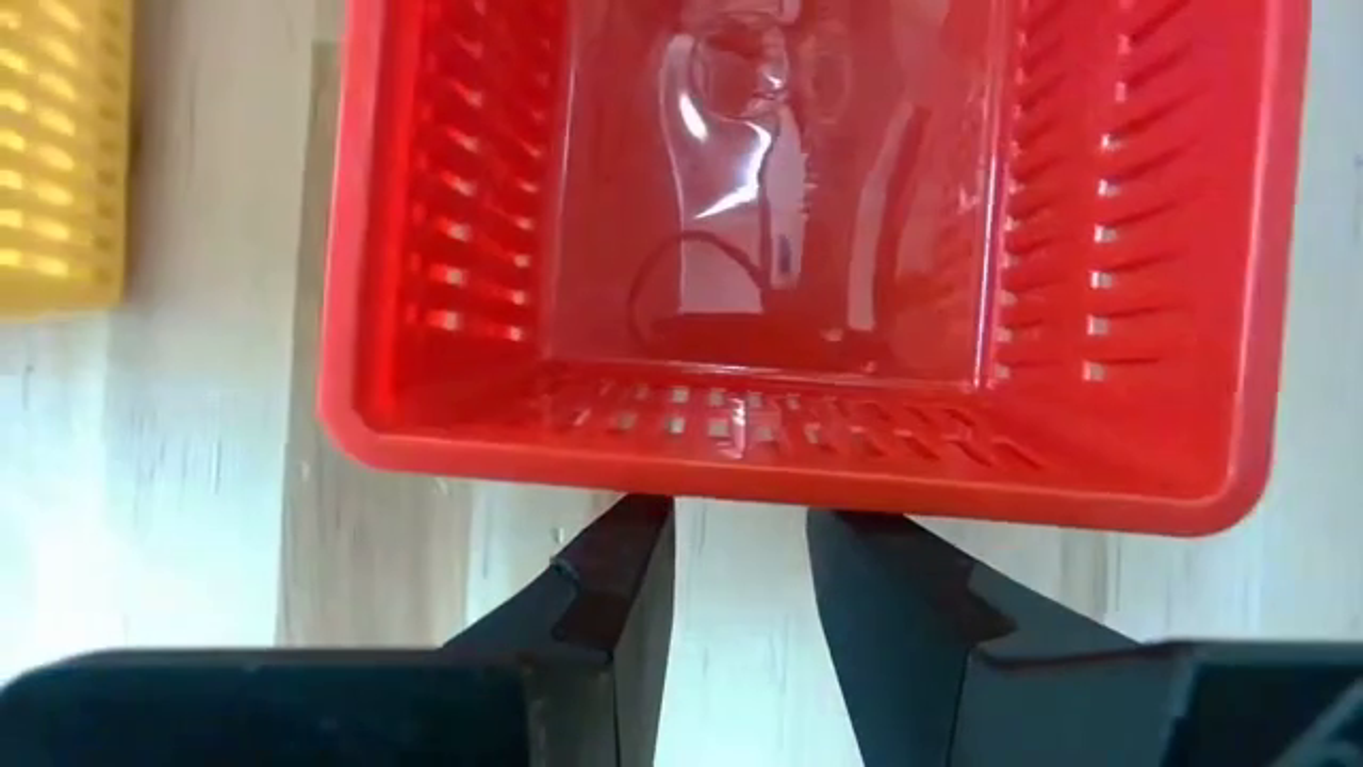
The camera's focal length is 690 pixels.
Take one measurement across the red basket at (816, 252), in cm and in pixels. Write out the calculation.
Actual size ≈ 12.2 cm
Opposite edges: (334, 194), (1285, 271)
Size in the image = √((1285 − 334)² + (271 − 194)²) = 954 px
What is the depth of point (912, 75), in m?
0.151
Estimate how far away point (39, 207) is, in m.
0.132
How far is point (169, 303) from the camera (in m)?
0.160
